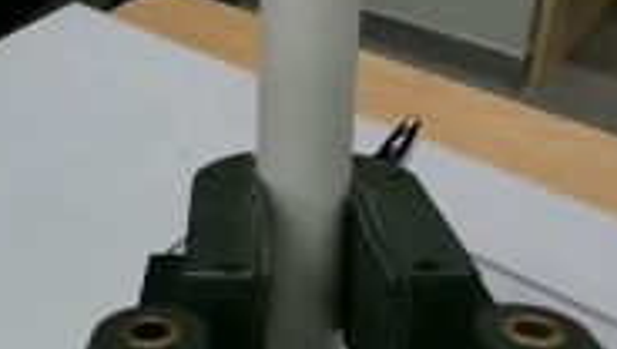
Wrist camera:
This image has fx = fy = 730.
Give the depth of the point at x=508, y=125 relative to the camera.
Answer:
48.0 centimetres.
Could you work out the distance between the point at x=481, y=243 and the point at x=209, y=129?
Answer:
17.6 centimetres.
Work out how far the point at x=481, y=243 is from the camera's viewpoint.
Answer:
36.9 centimetres.
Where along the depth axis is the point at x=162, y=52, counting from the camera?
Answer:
52.0 centimetres.
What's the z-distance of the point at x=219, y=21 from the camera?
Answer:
59.1 centimetres.
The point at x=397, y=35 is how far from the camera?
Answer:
168.4 centimetres.
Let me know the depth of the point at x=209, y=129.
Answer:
44.6 centimetres.
